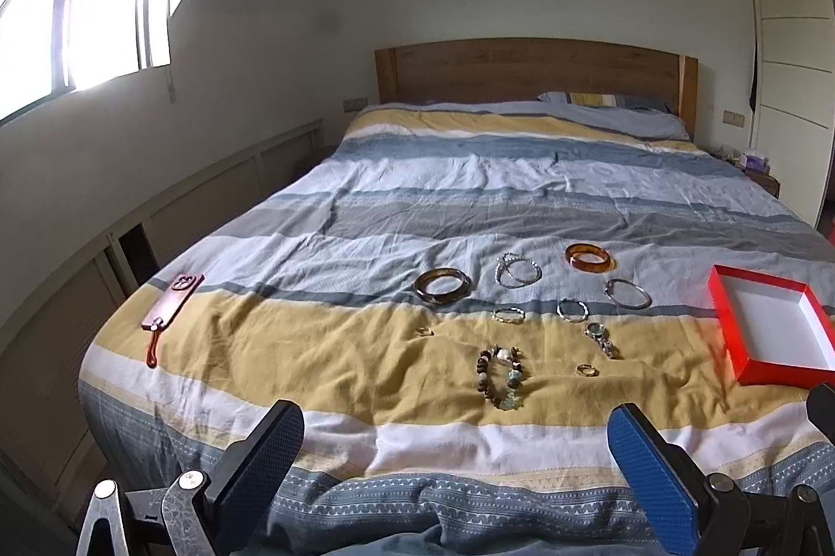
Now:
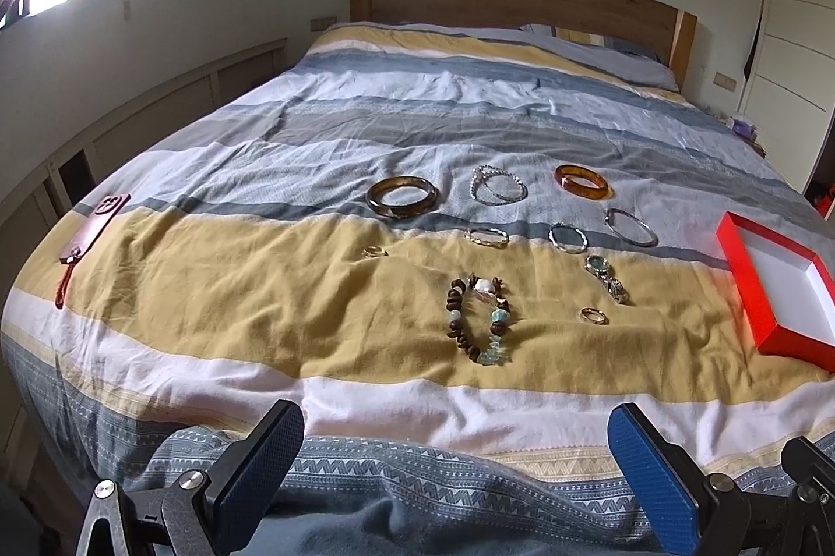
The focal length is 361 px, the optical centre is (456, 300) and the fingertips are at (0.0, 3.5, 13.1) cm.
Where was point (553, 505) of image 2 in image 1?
[548, 510]
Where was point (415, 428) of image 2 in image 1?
[454, 456]
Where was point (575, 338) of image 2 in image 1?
[569, 388]
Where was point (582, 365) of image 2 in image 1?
[575, 406]
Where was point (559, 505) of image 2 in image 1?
[552, 510]
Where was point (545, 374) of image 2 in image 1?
[547, 414]
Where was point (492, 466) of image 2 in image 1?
[505, 483]
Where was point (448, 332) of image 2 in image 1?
[478, 388]
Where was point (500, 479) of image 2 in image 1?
[511, 493]
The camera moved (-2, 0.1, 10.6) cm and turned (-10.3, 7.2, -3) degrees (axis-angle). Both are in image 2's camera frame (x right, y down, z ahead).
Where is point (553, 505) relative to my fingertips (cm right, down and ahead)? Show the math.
In image 1: (548, 510)
Lens distortion: too large to triangulate
Depth ≈ 15.6 cm
Right of the camera ≈ 4.9 cm
Down from the camera ≈ 10.4 cm
Offset = (right, down, depth) - fingertips = (4.9, 10.4, 15.6) - (0.0, 3.5, 13.1) = (4.9, 6.9, 2.5) cm
Between the fingers? no
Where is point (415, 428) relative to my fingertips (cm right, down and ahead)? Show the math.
In image 1: (454, 456)
Lens distortion: too large to triangulate
Depth ≈ 20.2 cm
Right of the camera ≈ -2.4 cm
Down from the camera ≈ 7.6 cm
Offset = (right, down, depth) - fingertips = (-2.4, 7.6, 20.2) - (0.0, 3.5, 13.1) = (-2.4, 4.1, 7.1) cm
Between the fingers? no
